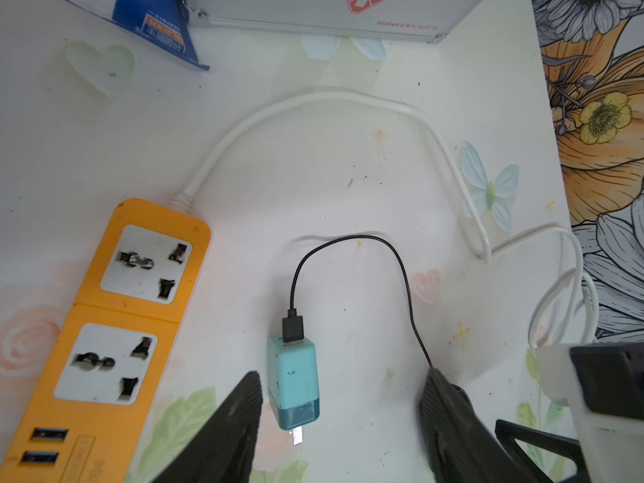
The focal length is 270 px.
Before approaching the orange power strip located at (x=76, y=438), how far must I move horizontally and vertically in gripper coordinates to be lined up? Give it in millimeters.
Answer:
132 millimeters left, then 56 millimeters down.
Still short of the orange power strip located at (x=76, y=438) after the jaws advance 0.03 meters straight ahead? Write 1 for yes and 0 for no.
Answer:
0
